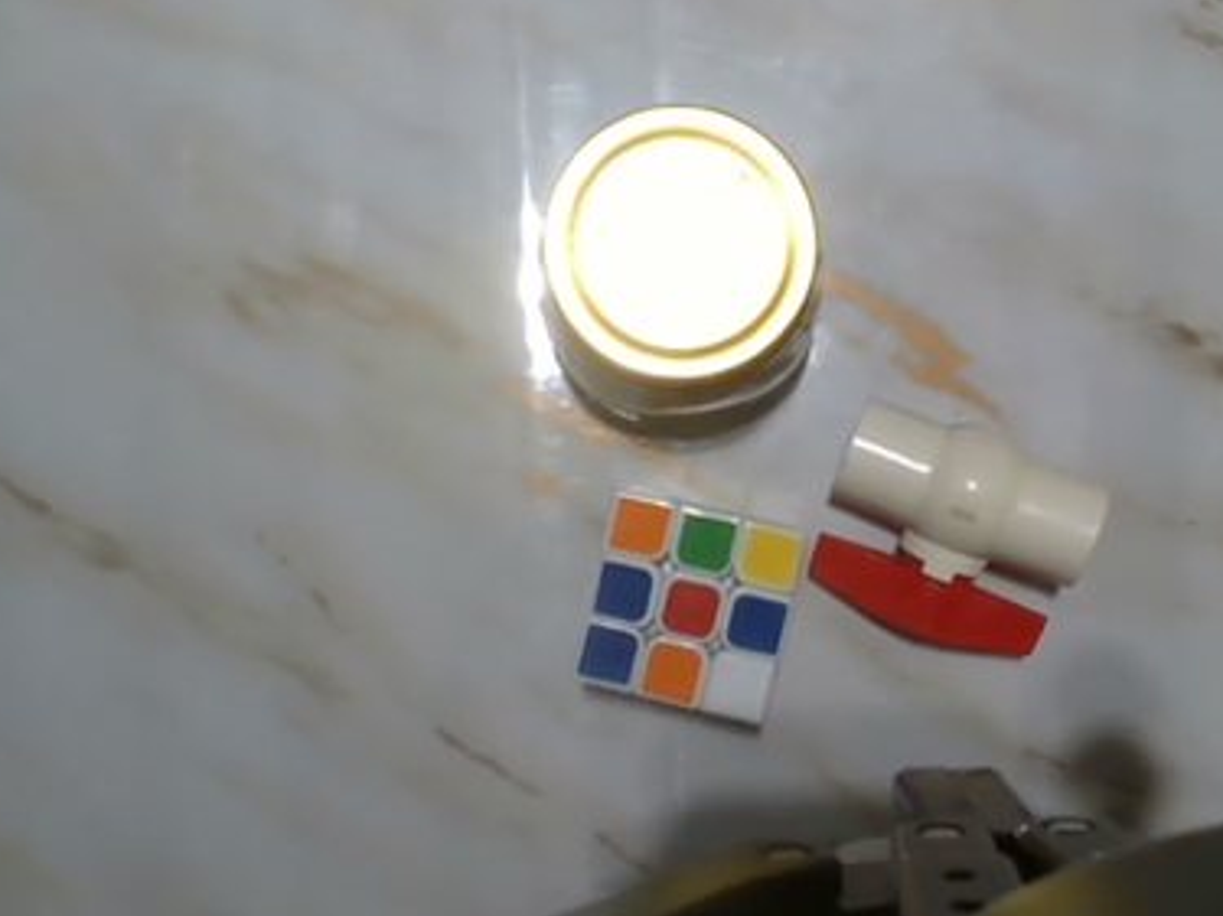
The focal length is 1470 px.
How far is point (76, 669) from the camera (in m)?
0.455
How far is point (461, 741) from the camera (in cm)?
45.6
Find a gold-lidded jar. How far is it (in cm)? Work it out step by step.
Location: (683, 249)
Edges: (546, 267), (816, 267)
Apparent size = 816 − 546 = 270 px
Physical size ≈ 6.9 cm
Distance from the camera = focal length × physical size / apparent size = 1470 × 6.9 / 270 = 37.6 cm
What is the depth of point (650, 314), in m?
0.376
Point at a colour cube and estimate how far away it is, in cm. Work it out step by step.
Location: (696, 575)
Edges: (668, 702), (713, 511)
Apparent size = √((713 − 668)² + (702 − 511)²) = 196 px
Physical size ≈ 5.4 cm
Distance from the camera = focal length × physical size / apparent size = 1470 × 5.4 / 196 = 40.5 cm
